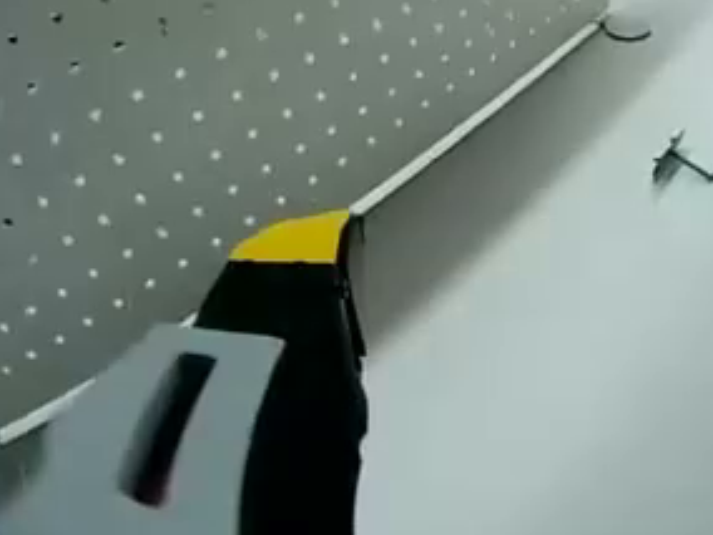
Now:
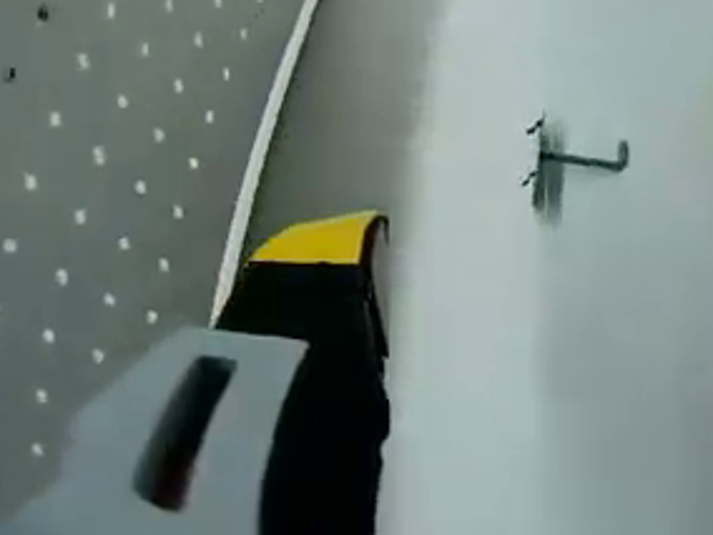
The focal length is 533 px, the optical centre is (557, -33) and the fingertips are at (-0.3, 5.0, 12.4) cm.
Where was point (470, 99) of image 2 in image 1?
[643, 123]
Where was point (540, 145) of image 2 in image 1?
[671, 146]
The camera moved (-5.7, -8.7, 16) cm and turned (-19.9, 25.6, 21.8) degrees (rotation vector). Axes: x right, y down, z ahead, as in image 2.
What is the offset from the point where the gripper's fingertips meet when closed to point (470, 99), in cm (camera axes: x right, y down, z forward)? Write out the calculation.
In image 1: (643, 123)
Lens distortion: small
Corrected for the turn = (643, 123) rotated by (19.9, -25.6, -21.8) degrees = (421, -61)
Disparity in y = -61 - 99 = -160 px
Pixels from centre = -61 - (-33) = -28 px
Depth = (focal length · move down - pixels from centre · move ahead) / disparity = (533 · (-8.7) - (-28) · 16) / (-160) = (-4637.1 - (-448)) / (-160) = -4189.1 / (-160) = 26.2 cm
Right of the camera ≈ -4.4 cm
Down from the camera ≈ 6.7 cm
From the fingertips = (right, down, depth) - fingertips = (-4.4, 6.7, 26.2) - (-0.3, 5.0, 12.4) = (-4.1, 1.7, 13.8) cm
Would closing now pinch that exact spot? no
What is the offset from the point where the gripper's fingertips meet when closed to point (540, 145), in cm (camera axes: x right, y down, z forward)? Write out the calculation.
In image 1: (671, 146)
Lens distortion: small
Corrected for the turn = (671, 146) rotated by (19.9, -25.6, -21.8) degrees = (454, -52)
Disparity in y = -52 - 145 = -197 px
Pixels from centre = -52 - (-33) = -19 px
Depth = (focal length · move down - pixels from centre · move ahead) / disparity = (533 · (-8.7) - (-19) · 16) / (-197) = (-4637.1 - (-304)) / (-197) = -4333.1 / (-197) = 22.0 cm
Right of the camera ≈ -0.7 cm
Down from the camera ≈ 7.6 cm
From the fingertips = (right, down, depth) - fingertips = (-0.7, 7.6, 22.0) - (-0.3, 5.0, 12.4) = (-0.4, 2.6, 9.6) cm
Would closing now pinch that exact spot? no
